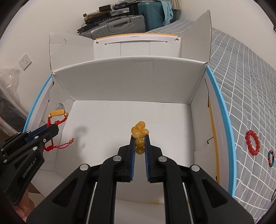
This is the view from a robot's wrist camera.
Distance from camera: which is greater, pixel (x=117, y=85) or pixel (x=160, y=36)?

Pixel (x=160, y=36)

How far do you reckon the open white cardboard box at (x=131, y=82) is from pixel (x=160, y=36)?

25.6cm

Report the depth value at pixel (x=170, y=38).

30.8cm

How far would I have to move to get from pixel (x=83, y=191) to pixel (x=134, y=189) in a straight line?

15.3cm

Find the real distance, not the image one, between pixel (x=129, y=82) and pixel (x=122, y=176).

17.6cm

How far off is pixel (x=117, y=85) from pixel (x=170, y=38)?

28.0cm

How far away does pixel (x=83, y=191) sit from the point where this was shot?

4.2cm

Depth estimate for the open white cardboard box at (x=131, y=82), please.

20.4cm

